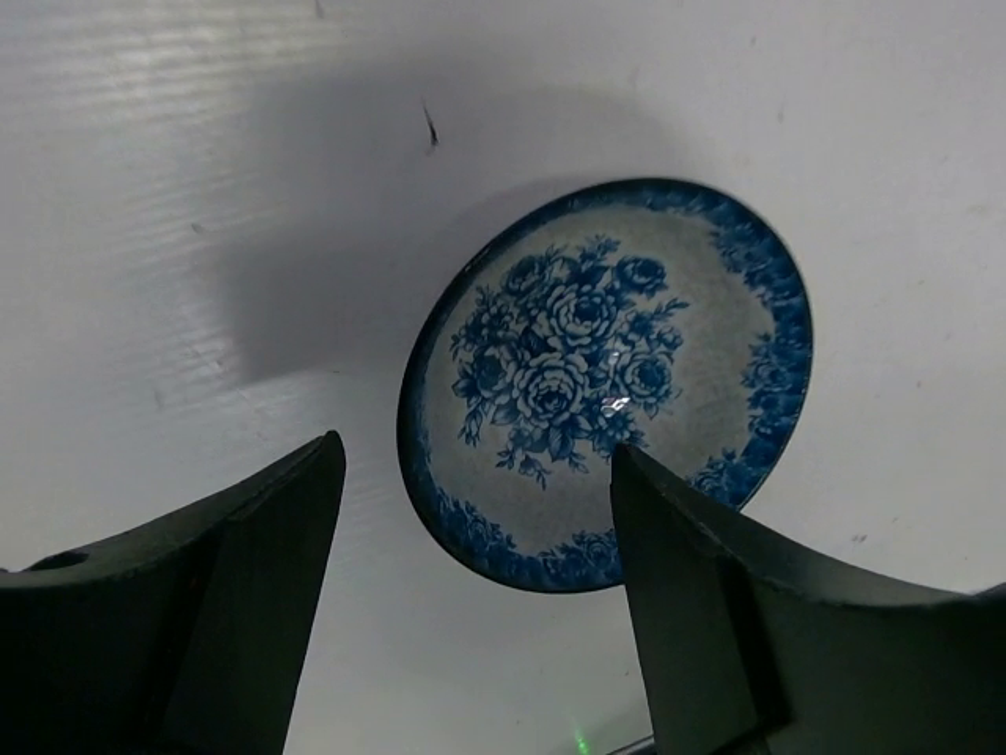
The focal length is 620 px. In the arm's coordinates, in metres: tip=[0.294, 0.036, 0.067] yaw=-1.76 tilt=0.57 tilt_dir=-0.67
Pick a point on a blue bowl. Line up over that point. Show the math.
Blue bowl: pixel (637, 313)
Spot straight below the gripper: (446, 396)
Error right in the picture ≈ 0.066 m
Error up in the picture ≈ 0.019 m
Picture right, in the arm's axes = (cos(yaw), sin(yaw)) = (cos(-1.76), sin(-1.76)) = (-0.188, -0.982)
Picture up, in the arm's axes = (-sin(yaw), cos(yaw)) = (0.982, -0.188)
Move = error right × picture right + error up × picture up = 0.066 × (-0.188, -0.982) + 0.019 × (0.982, -0.188) = (0.006, -0.068) m
New position = tip + move = (0.294, 0.036) + (0.006, -0.068) = (0.300, -0.032) m
Distance to move = √(0.006² + (-0.068)²) = 0.068 m
Lined up before moving (within 0.02 m)? 0.068 ≥ 0.02, so no
